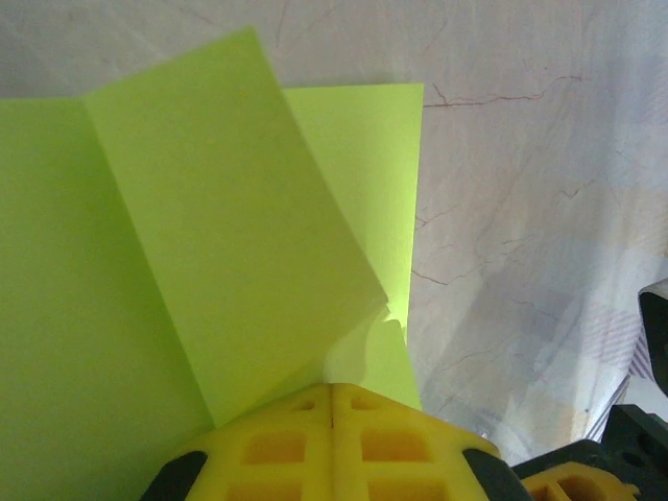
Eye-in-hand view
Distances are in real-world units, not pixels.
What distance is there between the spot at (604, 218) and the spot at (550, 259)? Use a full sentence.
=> In the real scene, the spot at (604, 218) and the spot at (550, 259) are separated by 8.6 centimeters, point to point.
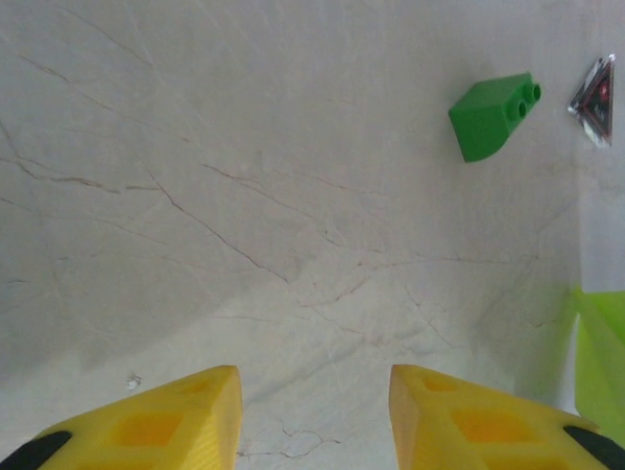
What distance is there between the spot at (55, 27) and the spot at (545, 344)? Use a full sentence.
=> In the real scene, the spot at (55, 27) and the spot at (545, 344) are separated by 34.9 centimeters, point to point.
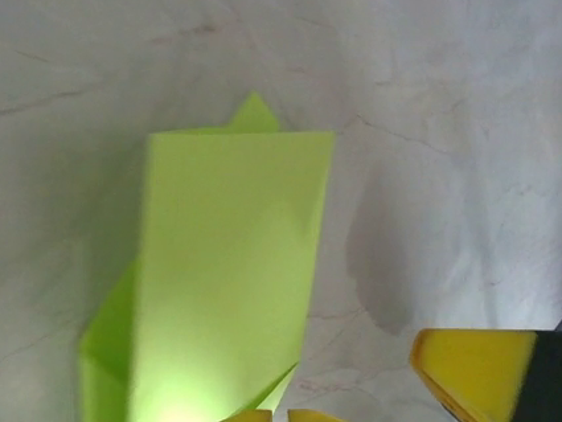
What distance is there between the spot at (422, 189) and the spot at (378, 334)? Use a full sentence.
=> In the real scene, the spot at (422, 189) and the spot at (378, 334) are separated by 7.6 centimeters, point to point.
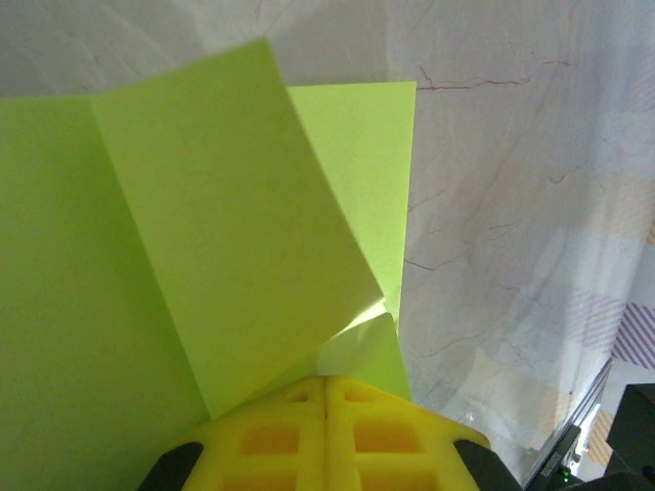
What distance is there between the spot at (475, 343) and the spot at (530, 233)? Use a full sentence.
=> In the real scene, the spot at (475, 343) and the spot at (530, 233) are separated by 5.5 centimeters, point to point.
